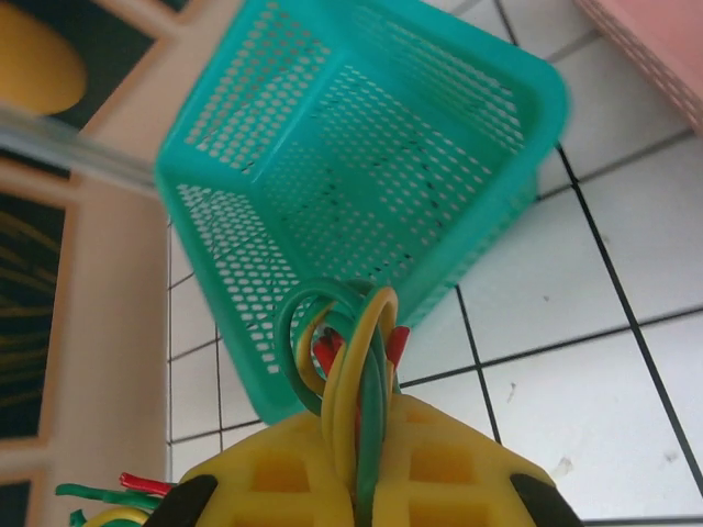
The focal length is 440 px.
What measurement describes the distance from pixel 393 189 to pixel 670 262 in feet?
0.690

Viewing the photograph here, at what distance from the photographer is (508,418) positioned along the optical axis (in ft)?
0.937

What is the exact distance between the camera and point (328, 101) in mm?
463

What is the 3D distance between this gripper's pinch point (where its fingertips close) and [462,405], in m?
0.235

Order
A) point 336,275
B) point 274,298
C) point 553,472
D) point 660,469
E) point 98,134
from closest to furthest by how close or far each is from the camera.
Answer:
1. point 660,469
2. point 553,472
3. point 274,298
4. point 336,275
5. point 98,134

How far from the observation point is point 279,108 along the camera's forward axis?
47.8 cm

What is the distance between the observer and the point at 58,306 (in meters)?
0.558

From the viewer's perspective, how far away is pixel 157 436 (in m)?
0.535

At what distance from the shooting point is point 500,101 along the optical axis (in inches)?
10.11

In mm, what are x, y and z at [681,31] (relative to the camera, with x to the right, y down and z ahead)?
(204, -146, 266)

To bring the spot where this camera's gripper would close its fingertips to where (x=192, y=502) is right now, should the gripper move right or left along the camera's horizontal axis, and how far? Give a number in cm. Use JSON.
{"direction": "left", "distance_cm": 2.3}

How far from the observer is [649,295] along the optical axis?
0.823 ft

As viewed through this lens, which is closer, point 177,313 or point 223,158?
point 223,158

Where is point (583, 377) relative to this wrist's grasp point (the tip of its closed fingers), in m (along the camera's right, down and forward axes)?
(0.140, 0.032, 0.170)

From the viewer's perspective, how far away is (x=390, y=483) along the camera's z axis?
61mm

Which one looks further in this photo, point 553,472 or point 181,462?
point 181,462

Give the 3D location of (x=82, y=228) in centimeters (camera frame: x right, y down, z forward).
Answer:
(-38.5, -5.6, 61.7)

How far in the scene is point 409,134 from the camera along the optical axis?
385mm

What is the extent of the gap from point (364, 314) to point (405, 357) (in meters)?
0.280

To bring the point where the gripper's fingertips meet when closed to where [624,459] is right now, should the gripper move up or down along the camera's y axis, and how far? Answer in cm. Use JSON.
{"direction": "down", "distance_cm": 7.4}

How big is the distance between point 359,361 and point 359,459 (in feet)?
0.048

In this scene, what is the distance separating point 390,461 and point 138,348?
62.9cm

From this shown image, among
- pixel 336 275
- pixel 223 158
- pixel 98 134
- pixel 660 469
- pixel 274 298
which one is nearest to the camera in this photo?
pixel 660 469

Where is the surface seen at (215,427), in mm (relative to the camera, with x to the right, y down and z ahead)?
(-148, 174, 471)

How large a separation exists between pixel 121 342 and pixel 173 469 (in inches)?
7.71

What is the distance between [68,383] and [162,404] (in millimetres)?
115

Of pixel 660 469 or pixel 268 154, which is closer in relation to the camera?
pixel 660 469
